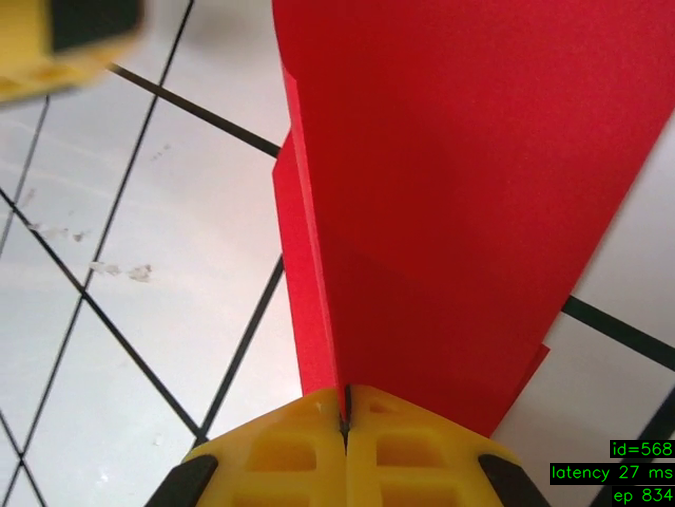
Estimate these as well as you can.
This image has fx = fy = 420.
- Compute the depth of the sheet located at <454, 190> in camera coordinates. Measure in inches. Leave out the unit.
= 4.0
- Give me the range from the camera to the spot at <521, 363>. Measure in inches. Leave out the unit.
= 3.7
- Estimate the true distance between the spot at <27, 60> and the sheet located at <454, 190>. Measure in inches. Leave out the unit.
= 3.8
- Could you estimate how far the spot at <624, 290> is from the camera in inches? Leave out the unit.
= 3.3
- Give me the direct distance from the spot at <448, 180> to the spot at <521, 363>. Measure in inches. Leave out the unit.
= 1.8
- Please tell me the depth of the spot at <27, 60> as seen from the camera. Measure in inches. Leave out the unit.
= 3.4
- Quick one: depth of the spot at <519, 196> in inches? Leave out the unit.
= 3.7
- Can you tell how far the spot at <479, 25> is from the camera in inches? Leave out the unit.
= 3.9
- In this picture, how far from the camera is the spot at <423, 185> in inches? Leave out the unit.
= 4.1
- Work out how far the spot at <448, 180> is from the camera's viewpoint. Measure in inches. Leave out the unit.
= 4.0
